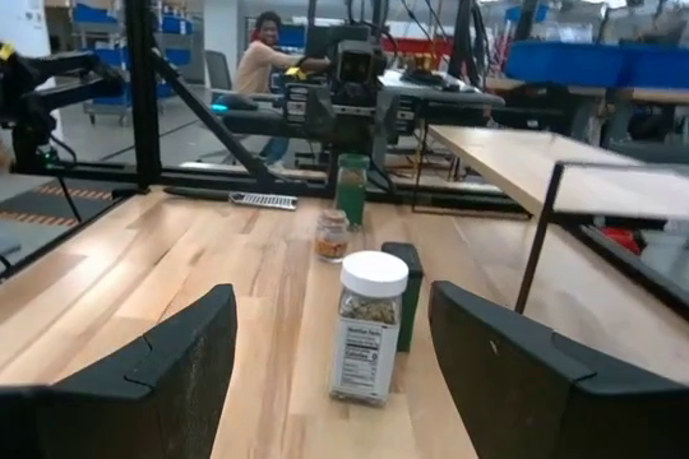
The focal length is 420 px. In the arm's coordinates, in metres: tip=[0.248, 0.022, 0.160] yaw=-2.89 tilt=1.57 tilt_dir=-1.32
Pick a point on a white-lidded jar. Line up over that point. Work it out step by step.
White-lidded jar: pixel (368, 328)
Where the gripper would land: below the image
Error right in the image ~ 0.045 m
Error up in the image ~ 0.142 m
Image right, in the arm's axes = (cos(yaw), sin(yaw)) = (cos(-2.89), sin(-2.89)) = (-0.969, -0.249)
Image up, in the arm's axes = (-sin(yaw), cos(yaw)) = (0.249, -0.969)
Move = error right * image right + error up * image up = 0.045 * (-0.969, -0.249) + 0.142 * (0.249, -0.969) = (-0.008, -0.149) m
New position = tip + move = (0.248, 0.022) + (-0.008, -0.149) = (0.240, -0.127) m
Length of the move = sqrt((-0.008)**2 + (-0.149)**2) = 0.149 m
Already lined up (within 0.02 m)? 0.149 >= 0.02, so no
